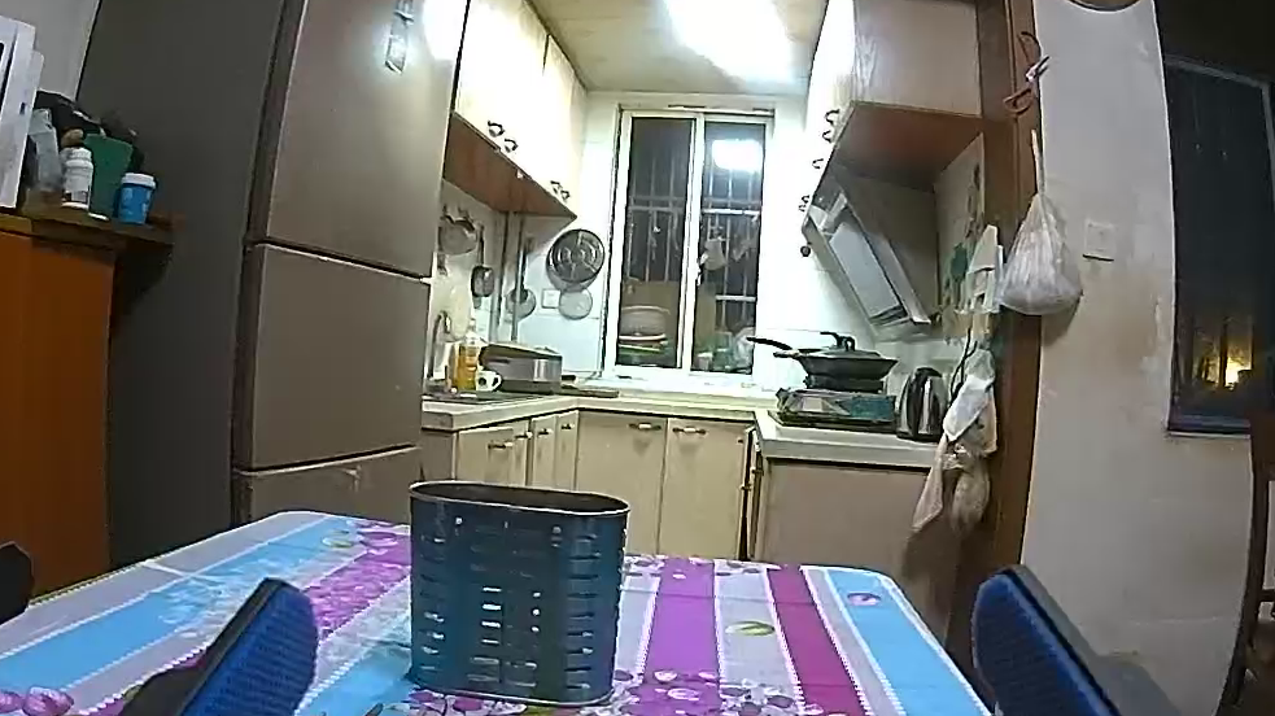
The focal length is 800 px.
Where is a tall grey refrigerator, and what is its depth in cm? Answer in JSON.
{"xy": [278, 65], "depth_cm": 108.6}
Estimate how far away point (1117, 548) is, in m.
1.52
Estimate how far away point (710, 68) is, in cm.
347.5
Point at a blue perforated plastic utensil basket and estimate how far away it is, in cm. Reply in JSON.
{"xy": [515, 573], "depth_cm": 50.0}
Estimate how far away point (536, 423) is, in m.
2.77
